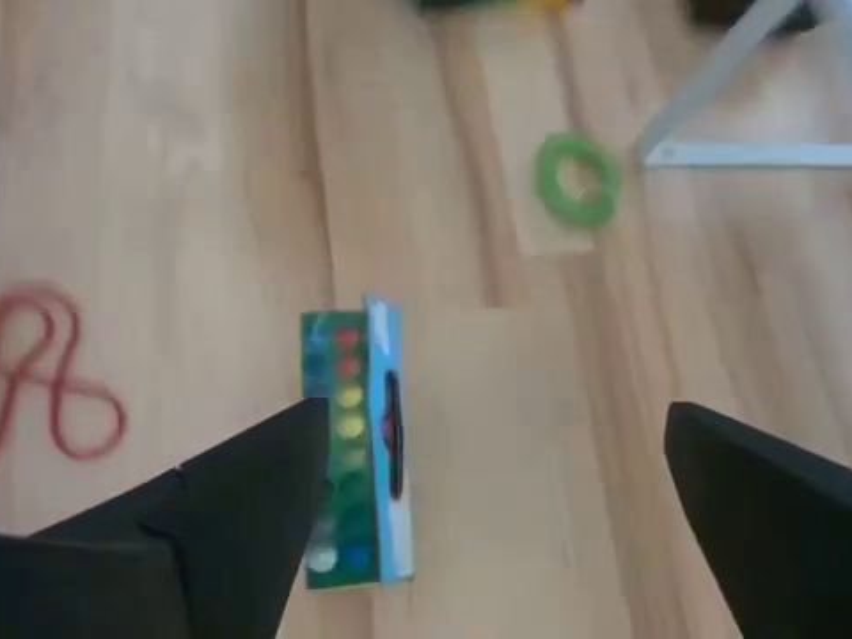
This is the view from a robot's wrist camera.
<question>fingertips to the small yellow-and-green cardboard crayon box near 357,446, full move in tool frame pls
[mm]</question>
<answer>left: 36; down: 27; forward: 33</answer>
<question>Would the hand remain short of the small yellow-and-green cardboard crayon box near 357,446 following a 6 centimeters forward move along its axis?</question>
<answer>No.</answer>
